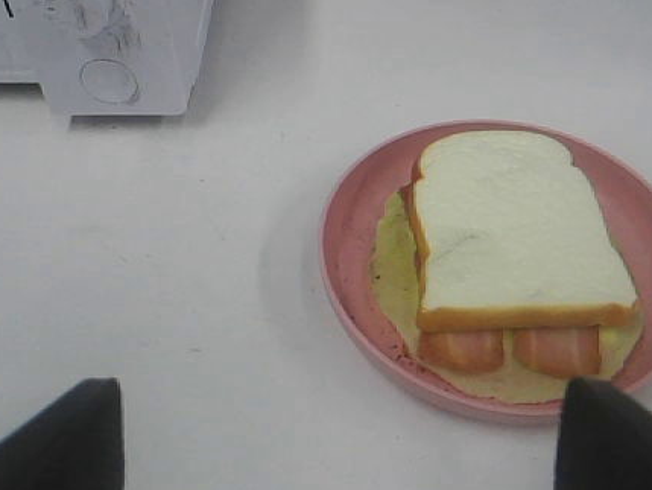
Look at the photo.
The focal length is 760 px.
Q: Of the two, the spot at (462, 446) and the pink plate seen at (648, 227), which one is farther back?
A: The pink plate seen at (648, 227).
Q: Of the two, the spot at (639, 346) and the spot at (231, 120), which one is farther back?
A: The spot at (231, 120).
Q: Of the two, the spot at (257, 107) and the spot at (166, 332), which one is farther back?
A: The spot at (257, 107).
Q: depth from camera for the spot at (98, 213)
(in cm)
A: Approx. 49.0 cm.
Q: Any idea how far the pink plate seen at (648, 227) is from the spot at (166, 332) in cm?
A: Approx. 28.8 cm.
